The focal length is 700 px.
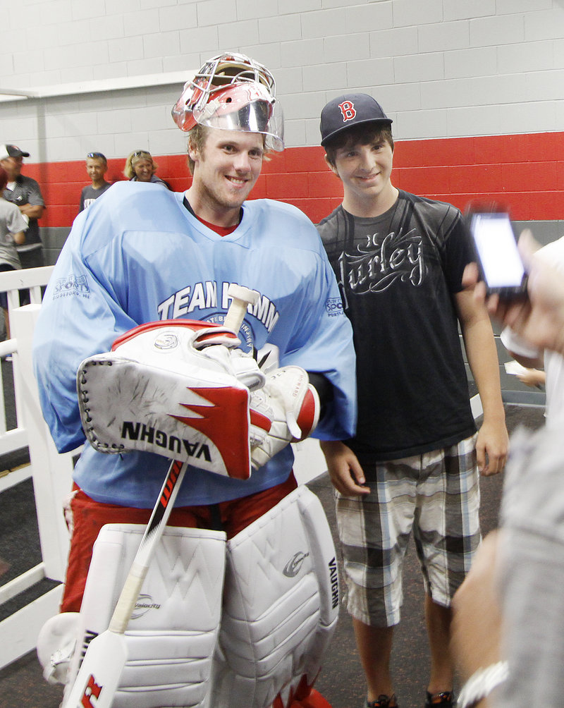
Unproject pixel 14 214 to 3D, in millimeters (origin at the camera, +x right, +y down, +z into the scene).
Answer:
(-2170, -1129, 5676)

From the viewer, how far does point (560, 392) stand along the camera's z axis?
1008 mm

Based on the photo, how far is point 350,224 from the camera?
5.62 feet

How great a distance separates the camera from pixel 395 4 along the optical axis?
14.9 ft

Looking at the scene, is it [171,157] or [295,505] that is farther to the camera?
[171,157]

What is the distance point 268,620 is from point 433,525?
62 centimetres

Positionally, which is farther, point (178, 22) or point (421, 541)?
point (178, 22)

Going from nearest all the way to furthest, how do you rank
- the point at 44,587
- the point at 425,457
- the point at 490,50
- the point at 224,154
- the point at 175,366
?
the point at 175,366 → the point at 224,154 → the point at 425,457 → the point at 44,587 → the point at 490,50

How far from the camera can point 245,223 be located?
4.66 ft

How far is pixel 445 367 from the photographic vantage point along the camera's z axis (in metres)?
1.72

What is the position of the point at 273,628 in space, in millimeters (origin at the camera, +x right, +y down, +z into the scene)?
(-15, 507, 1292)

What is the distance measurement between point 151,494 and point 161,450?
0.58 ft

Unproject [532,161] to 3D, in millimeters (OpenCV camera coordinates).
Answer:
(1565, -1204, 4371)

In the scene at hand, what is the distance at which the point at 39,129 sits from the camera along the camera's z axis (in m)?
6.29

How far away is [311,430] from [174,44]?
4.84 metres

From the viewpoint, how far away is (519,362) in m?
1.36

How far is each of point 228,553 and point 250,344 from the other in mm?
399

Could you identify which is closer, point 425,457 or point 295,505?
point 295,505

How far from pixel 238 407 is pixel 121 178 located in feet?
17.0

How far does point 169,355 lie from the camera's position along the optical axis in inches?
43.1

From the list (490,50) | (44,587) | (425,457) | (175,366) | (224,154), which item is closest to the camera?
(175,366)

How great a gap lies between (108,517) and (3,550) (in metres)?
1.87

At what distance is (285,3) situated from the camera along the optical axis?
4867 millimetres
